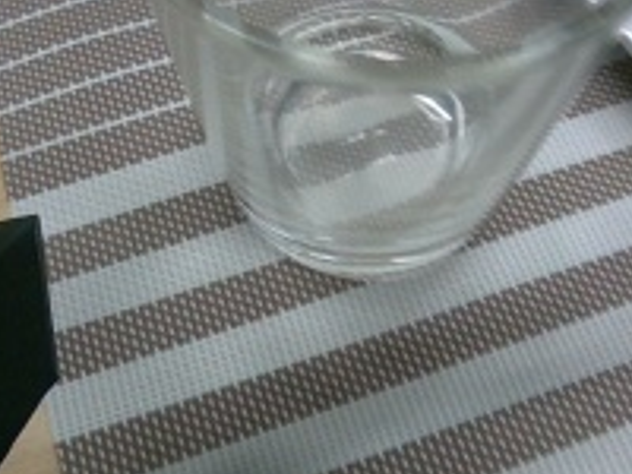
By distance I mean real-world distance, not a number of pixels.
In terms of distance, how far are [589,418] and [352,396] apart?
48mm

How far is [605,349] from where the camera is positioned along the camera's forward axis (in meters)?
0.145

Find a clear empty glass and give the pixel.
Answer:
[364,115]

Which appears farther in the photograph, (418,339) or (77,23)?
(77,23)

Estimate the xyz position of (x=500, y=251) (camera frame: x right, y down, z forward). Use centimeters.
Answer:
(4.1, 0.3, 15.3)

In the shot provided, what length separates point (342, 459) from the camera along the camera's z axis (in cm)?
13.9

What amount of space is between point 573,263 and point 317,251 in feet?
0.187

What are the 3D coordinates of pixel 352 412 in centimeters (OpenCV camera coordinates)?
(0.8, 3.6, 14.2)

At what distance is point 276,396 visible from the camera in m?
0.143

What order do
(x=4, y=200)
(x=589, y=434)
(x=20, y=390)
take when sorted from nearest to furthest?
(x=20, y=390), (x=589, y=434), (x=4, y=200)

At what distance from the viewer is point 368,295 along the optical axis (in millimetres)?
150

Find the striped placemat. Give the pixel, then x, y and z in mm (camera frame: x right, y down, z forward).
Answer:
[406,415], at (18, 37, 141)

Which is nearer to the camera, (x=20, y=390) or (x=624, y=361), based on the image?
(x=20, y=390)

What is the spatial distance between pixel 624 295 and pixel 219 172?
95 millimetres

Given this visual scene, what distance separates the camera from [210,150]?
16.4 centimetres

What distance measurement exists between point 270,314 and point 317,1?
8.4 cm

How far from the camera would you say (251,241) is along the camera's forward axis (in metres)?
0.156

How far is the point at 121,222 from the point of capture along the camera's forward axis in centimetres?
15.7

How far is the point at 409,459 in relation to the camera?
138 mm
